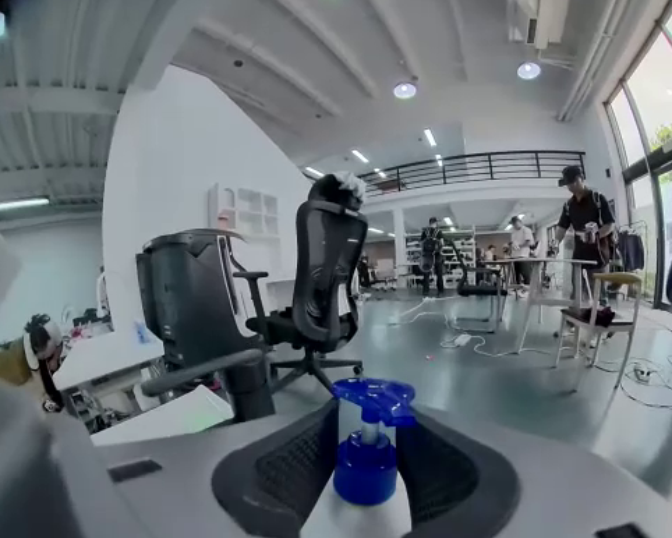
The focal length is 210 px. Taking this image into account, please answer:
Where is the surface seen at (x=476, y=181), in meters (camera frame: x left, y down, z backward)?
(-3.417, -2.325, -4.517)

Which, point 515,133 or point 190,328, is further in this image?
point 515,133

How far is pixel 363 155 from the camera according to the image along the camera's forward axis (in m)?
7.25

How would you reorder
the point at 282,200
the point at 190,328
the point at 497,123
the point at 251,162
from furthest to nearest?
the point at 497,123
the point at 282,200
the point at 251,162
the point at 190,328

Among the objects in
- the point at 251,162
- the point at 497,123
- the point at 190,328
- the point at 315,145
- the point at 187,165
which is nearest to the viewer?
the point at 190,328

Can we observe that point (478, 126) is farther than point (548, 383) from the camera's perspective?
Yes

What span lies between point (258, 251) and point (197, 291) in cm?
178.0

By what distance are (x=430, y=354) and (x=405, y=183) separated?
5.59 meters

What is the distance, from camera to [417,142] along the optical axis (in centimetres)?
618.3

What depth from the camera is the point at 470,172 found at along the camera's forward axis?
15.830 ft

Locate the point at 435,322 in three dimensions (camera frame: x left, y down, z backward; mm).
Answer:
(-1191, 627, -2279)

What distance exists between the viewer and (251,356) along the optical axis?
0.18 meters

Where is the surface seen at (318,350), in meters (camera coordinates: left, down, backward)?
(0.094, 0.405, -1.006)

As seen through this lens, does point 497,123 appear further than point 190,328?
Yes

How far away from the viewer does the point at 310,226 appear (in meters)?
0.90

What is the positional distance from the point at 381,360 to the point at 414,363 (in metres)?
0.26

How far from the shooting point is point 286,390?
3.651 ft

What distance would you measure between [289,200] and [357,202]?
9.478 ft

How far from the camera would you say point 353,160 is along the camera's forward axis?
24.759ft

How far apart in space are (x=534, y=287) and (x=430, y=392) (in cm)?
108.4

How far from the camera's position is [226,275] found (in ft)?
4.74

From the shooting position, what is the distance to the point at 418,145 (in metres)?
6.23

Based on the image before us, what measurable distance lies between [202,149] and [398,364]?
3296mm
